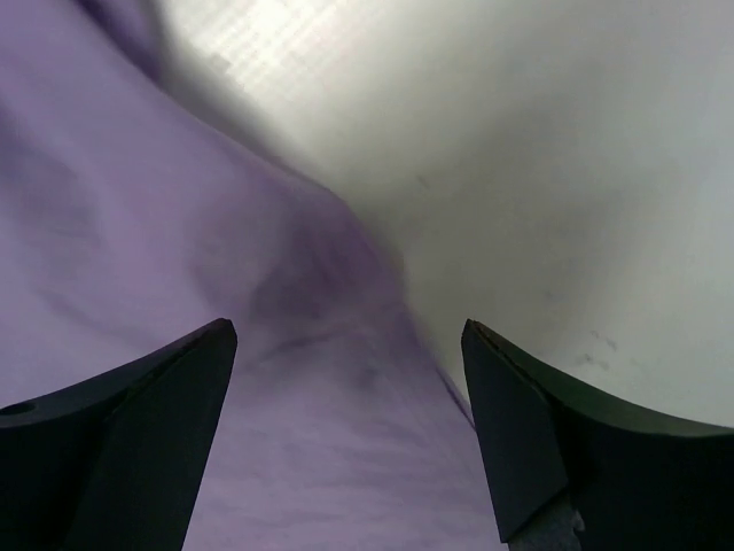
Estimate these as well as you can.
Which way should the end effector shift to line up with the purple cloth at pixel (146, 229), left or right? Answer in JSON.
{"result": "left"}
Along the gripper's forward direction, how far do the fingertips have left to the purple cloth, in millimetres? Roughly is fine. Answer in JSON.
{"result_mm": 42}
